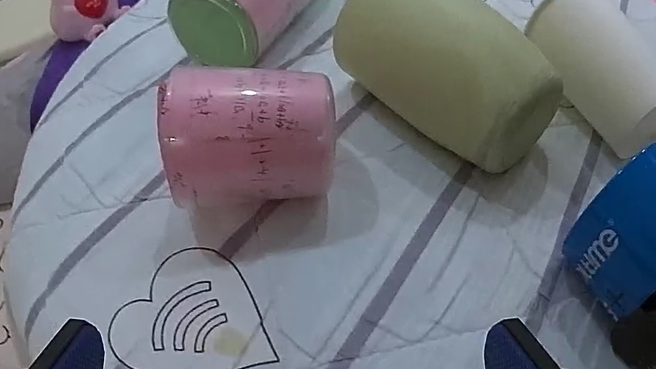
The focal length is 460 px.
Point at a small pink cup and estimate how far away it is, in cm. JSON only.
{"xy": [240, 135], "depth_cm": 17.8}
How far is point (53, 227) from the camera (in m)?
0.223
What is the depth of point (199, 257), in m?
0.201
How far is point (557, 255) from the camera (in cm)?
18.1
